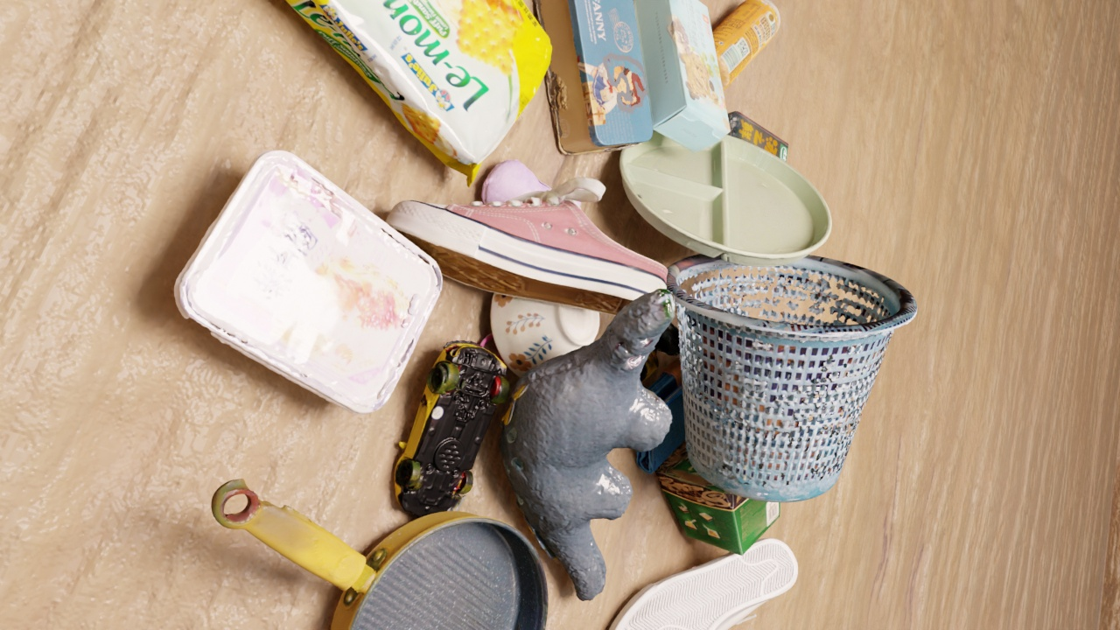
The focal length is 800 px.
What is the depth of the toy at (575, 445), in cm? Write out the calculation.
Edge pixels: (660, 289), (549, 555)
True span: about 25.3 cm
Span in the image = sqrt((660 - 549)^2 + (555 - 289)^2) = 288 px
Depth = focal length * true span / span in the image = 800 * 25.3 / 288 = 70.3 cm
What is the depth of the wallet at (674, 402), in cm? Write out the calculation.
Edge pixels: (674, 360), (660, 466)
True span: about 11.7 cm
Span in the image = sqrt((674 - 660)^2 + (466 - 360)^2) = 107 px
Depth = focal length * true span / span in the image = 800 * 11.7 / 107 = 87.5 cm
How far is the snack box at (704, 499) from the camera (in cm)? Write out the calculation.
Edge pixels: (656, 470), (760, 536)
True span: about 13.6 cm
Span in the image = sqrt((760 - 656)^2 + (536 - 470)^2) = 123 px
Depth = focal length * true span / span in the image = 800 * 13.6 / 123 = 88.5 cm
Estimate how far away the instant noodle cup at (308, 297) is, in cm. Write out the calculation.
Edge pixels: (214, 220), (412, 352)
True span: about 17.6 cm
Span in the image = sqrt((412 - 214)^2 + (352 - 220)^2) = 238 px
Depth = focal length * true span / span in the image = 800 * 17.6 / 238 = 59.2 cm
